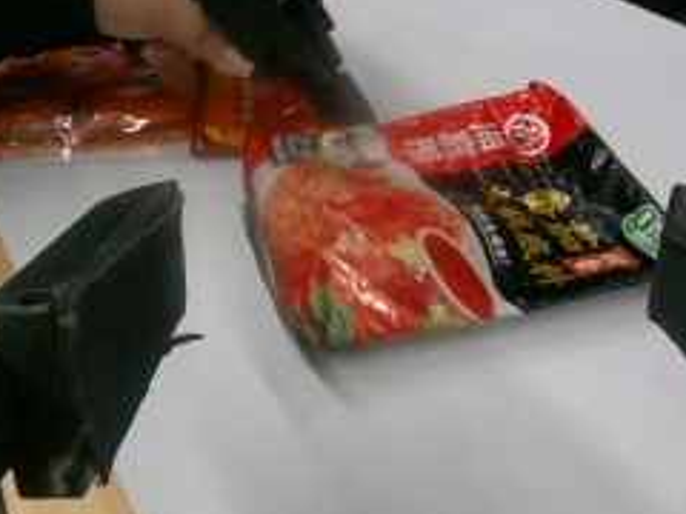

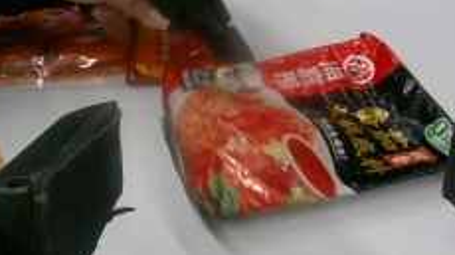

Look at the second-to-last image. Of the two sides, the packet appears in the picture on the right.
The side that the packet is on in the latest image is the right.
